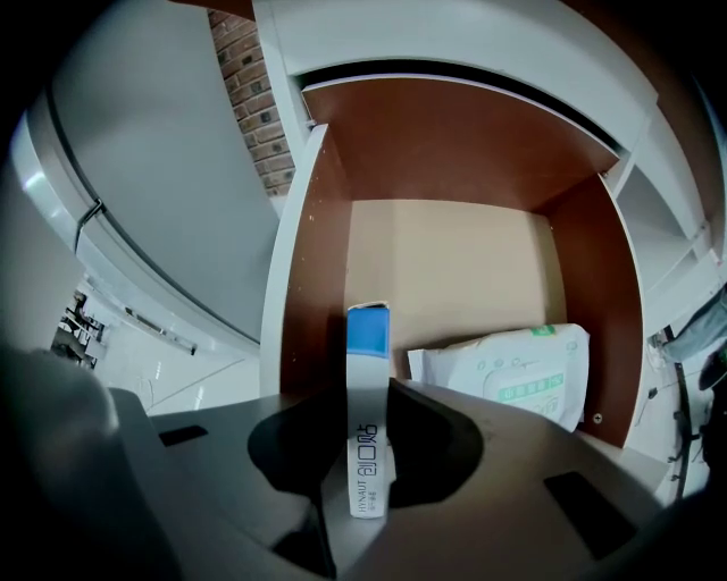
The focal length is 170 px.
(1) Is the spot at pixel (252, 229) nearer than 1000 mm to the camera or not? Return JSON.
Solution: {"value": true}
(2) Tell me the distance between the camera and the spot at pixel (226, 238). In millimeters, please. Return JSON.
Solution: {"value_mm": 432}
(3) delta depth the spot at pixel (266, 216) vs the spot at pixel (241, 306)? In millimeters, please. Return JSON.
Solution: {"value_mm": 122}
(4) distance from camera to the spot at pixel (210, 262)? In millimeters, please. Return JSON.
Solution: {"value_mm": 378}
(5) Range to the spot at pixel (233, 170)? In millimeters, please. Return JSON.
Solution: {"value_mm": 407}
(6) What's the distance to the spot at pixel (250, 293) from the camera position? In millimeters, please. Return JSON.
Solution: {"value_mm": 548}
